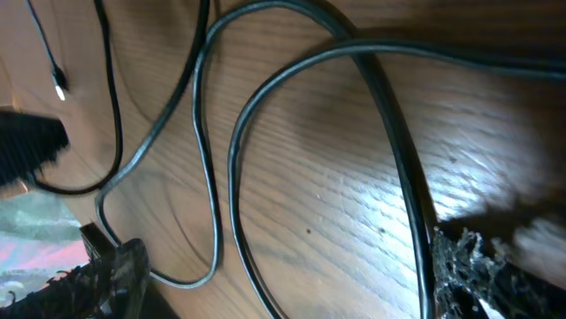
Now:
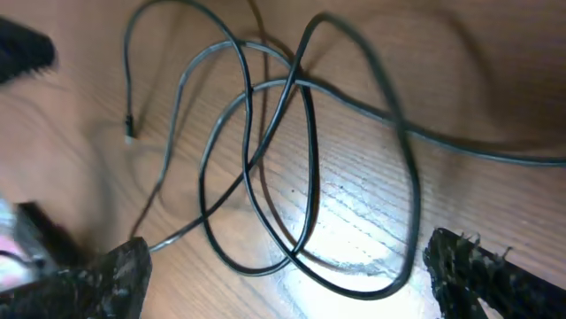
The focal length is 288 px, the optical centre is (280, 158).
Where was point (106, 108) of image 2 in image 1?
[100, 130]
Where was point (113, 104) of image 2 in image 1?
[103, 124]
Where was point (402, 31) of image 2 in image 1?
out of view
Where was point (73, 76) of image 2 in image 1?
[68, 99]
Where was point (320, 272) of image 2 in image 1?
out of view
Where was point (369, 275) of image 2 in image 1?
out of view
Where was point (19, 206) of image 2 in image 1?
[81, 229]
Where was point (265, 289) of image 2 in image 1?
out of view
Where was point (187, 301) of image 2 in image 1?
out of view
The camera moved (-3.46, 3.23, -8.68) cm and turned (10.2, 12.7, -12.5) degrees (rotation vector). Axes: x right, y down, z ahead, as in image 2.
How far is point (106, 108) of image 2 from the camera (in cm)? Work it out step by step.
In image 1: (100, 130)
Lens distortion: small
Without the rotation = (100, 130) rotated by (-10.2, -12.7, 12.5) degrees = (7, 128)
Disparity in x = 7 - 106 = -99 px
Pixels from centre = 7 - 280 = -273 px
Depth = (focal length × move right - pixels from centre × move ahead) / disparity = (288 × (-3.46) - (-273) × (-8.68)) / (-99) = (-996.48 - 2369.64) / (-99) = -3366.12 / (-99) = 34.0 cm
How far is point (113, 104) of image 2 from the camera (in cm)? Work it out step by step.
In image 1: (103, 124)
Lens distortion: small
Without the rotation = (103, 124) rotated by (-10.2, -12.7, 12.5) degrees = (13, 122)
Disparity in x = 13 - 113 = -100 px
Pixels from centre = 13 - 280 = -267 px
Depth = (focal length × move right - pixels from centre × move ahead) / disparity = (288 × (-3.46) - (-267) × (-8.68)) / (-100) = (-996.48 - 2317.56) / (-100) = -3314.04 / (-100) = 33.1 cm
